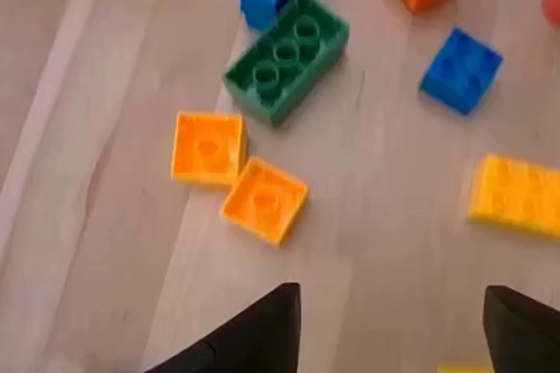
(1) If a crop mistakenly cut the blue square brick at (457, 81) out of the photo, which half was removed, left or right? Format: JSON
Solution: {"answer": "right"}
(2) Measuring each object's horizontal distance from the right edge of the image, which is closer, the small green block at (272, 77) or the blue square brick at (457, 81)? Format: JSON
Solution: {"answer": "the blue square brick"}
